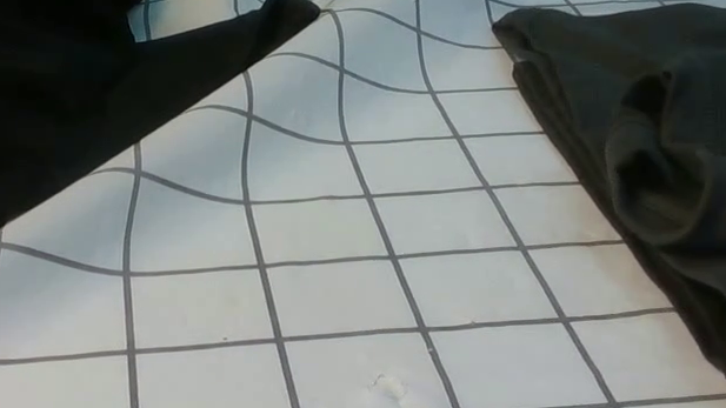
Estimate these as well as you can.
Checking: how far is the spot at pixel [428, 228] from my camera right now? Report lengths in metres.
0.395m
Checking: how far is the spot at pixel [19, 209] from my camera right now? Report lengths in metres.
0.360m
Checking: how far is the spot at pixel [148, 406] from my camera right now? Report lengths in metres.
0.307m
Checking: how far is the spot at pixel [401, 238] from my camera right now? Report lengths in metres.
0.388m
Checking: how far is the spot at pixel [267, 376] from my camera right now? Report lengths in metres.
0.323m
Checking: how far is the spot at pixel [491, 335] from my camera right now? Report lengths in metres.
0.347m
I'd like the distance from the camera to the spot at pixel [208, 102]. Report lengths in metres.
0.419m
